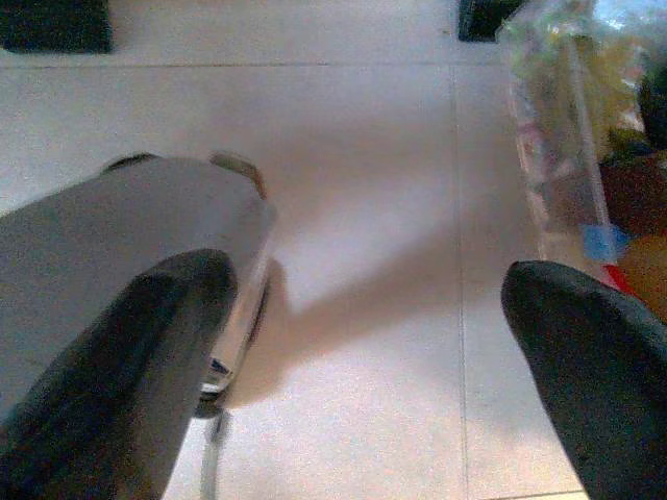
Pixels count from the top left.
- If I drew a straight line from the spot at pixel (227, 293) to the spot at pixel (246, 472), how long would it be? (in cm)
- I'd say 51.9 cm.
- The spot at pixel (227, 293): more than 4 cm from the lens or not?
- Yes
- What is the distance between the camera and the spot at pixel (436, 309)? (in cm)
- I'd say 54.3 cm.
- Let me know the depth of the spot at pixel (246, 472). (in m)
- About 0.534 m.
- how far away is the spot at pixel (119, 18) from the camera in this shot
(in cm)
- That's 51.1 cm.
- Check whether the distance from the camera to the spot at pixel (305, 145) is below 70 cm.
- Yes
